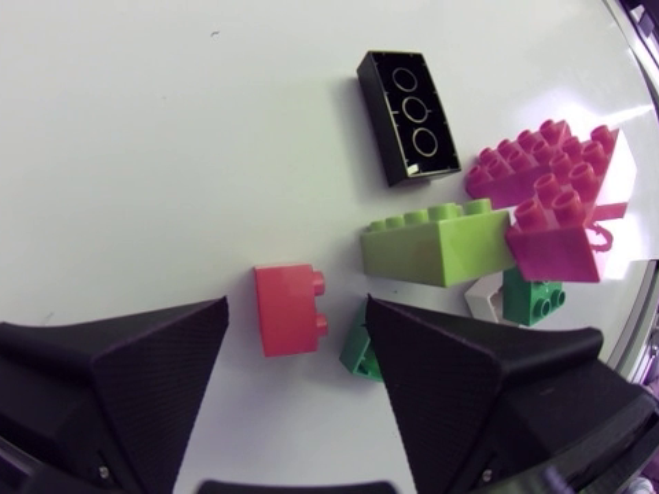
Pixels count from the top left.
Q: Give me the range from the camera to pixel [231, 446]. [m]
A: About 0.126 metres
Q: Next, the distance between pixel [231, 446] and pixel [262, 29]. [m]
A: About 0.214 metres
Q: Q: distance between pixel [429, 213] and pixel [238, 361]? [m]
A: About 0.100 metres
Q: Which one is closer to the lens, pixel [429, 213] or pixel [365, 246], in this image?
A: Pixel [429, 213]
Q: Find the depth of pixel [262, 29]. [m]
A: About 0.133 metres
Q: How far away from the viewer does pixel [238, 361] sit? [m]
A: About 0.128 metres
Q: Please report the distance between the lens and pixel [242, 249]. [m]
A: About 0.129 metres
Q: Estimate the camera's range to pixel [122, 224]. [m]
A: About 0.116 metres
